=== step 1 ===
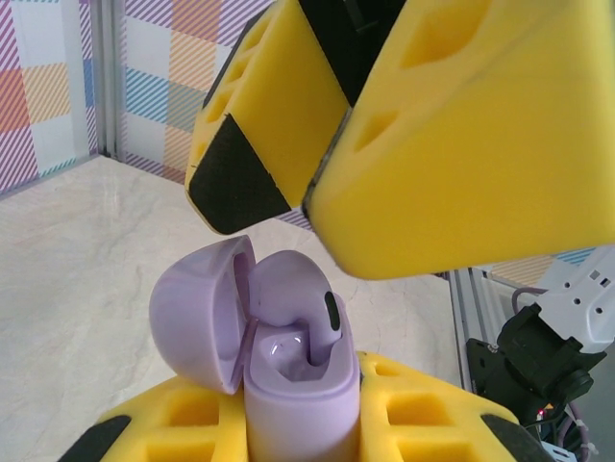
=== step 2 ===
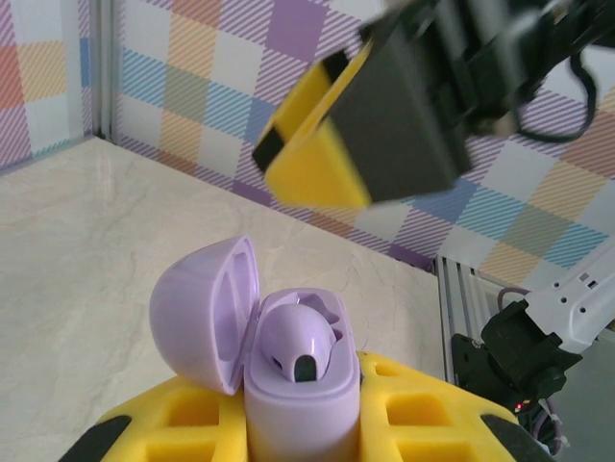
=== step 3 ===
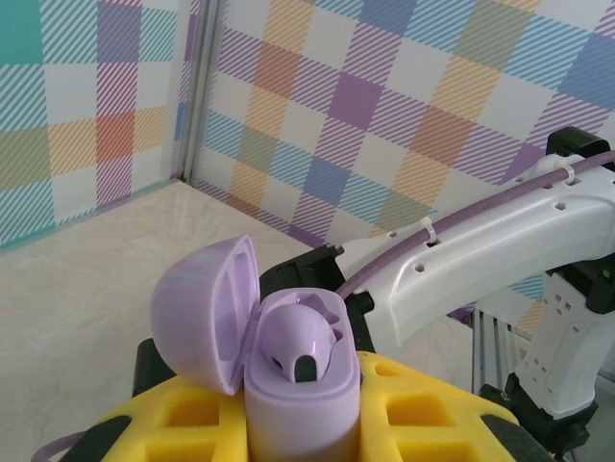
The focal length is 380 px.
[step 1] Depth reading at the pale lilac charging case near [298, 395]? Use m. about 0.055 meters
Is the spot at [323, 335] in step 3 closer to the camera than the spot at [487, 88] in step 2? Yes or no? yes
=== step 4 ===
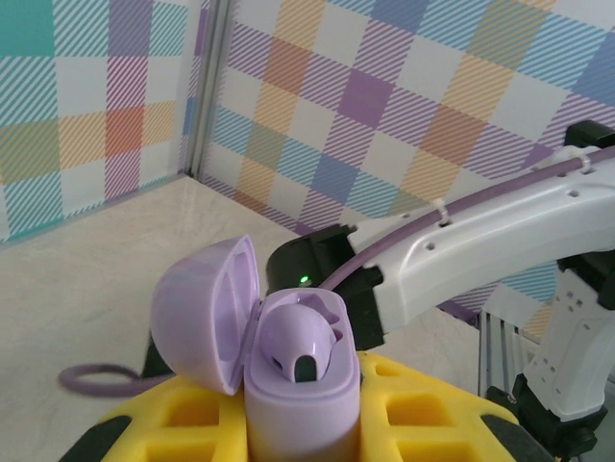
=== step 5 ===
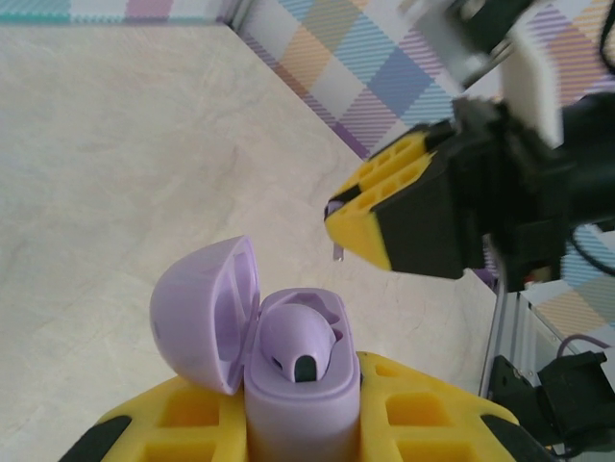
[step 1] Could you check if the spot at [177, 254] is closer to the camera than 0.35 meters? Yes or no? no
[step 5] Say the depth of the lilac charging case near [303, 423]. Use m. about 0.056 meters
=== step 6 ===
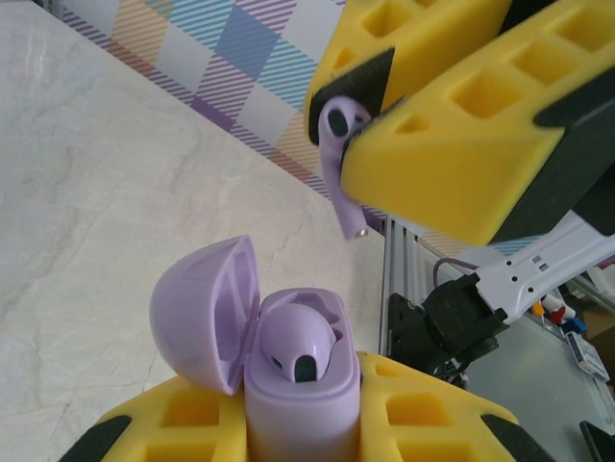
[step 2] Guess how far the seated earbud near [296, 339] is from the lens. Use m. about 0.062 meters
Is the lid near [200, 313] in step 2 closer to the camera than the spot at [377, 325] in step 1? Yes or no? yes
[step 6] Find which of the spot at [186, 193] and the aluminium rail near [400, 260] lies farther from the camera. the aluminium rail near [400, 260]
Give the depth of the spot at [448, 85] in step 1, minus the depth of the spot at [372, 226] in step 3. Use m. -0.780 meters
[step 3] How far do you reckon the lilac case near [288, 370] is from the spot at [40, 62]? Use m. about 0.631 meters
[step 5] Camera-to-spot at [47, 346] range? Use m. about 0.269 meters
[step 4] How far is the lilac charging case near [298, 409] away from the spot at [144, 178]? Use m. about 0.838 meters
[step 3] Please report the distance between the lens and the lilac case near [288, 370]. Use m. about 0.066 meters
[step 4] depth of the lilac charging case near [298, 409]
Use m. about 0.055 meters
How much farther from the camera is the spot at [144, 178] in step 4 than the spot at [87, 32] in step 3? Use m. 0.252 meters
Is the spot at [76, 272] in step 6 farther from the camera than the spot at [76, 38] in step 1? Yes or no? no
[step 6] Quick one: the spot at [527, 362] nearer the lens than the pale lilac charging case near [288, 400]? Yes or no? no
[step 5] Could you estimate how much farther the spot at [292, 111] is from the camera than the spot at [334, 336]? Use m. about 0.590 meters
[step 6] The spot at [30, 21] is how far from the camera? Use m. about 0.561 meters
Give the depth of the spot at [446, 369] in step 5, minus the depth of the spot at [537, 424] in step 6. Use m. -0.095 meters
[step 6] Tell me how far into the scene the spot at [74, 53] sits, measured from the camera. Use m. about 0.567 meters
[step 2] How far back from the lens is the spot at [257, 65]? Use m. about 0.665 meters
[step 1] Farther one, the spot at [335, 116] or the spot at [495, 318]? the spot at [495, 318]
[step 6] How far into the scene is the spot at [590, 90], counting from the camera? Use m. about 0.064 meters
